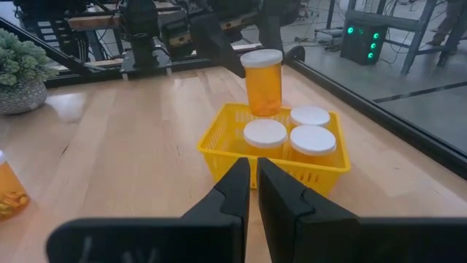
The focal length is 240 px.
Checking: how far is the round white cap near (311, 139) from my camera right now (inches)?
9.4 inches.
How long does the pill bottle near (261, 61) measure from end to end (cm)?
7.4 centimeters.
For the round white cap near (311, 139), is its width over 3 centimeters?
Yep.
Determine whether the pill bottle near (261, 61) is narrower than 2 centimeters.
Nope.
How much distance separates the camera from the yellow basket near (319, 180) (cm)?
23.0 centimeters.
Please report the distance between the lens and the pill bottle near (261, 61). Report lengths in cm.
24.2 centimeters.
